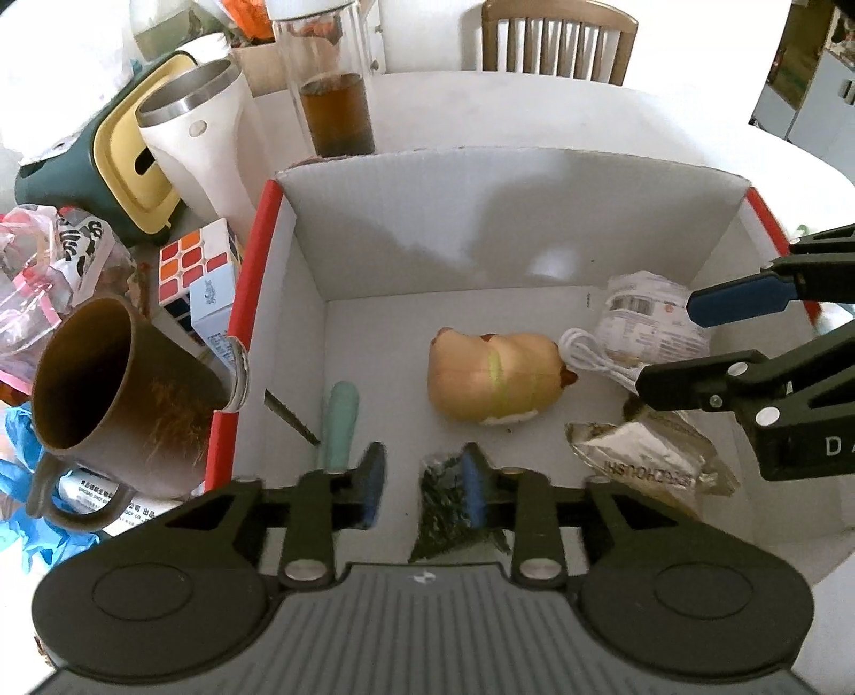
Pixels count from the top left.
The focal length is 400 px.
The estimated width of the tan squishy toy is 0.045 m.
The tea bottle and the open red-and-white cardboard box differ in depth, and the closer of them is the open red-and-white cardboard box.
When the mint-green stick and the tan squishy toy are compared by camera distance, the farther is the mint-green stick.
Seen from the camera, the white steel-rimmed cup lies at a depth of 0.205 m.
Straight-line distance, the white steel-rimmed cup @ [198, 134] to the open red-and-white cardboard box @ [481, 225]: 0.196 m.
